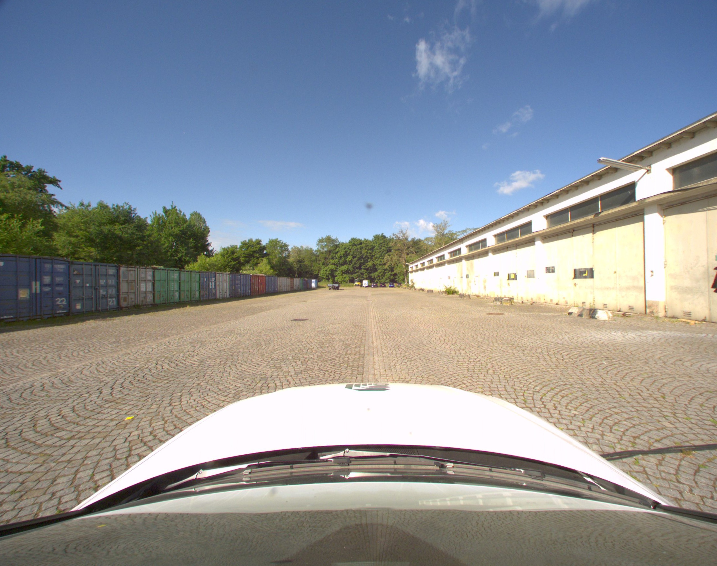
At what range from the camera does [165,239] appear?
153 feet

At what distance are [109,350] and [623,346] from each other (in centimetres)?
1145

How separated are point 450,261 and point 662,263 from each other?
23.2m

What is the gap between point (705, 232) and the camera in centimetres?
774

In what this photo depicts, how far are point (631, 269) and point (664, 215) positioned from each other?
2039mm

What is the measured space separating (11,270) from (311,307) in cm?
1253

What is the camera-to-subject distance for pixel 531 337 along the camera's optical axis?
258 inches

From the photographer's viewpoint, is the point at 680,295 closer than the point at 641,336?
No

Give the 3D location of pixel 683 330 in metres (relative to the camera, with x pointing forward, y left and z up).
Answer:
(6.89, -8.21, -1.24)

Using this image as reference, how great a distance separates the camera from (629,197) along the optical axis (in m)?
10.0

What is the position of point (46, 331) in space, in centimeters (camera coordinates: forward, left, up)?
(860, 1018, -159)

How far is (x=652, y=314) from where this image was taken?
911 cm

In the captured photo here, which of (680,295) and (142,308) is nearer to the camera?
(680,295)

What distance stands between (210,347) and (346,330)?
12.5 ft

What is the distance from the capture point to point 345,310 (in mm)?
15010

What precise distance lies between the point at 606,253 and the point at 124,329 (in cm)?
1846

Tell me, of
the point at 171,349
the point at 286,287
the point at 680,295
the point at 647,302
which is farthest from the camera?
the point at 286,287

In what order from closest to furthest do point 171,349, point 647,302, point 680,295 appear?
1. point 171,349
2. point 680,295
3. point 647,302

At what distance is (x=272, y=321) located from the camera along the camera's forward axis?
1073cm

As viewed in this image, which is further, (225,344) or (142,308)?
(142,308)

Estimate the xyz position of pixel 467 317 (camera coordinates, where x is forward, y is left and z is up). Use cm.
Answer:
(1034, -402, -139)

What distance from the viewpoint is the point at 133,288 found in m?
15.9

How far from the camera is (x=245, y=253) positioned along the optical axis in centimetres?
7127
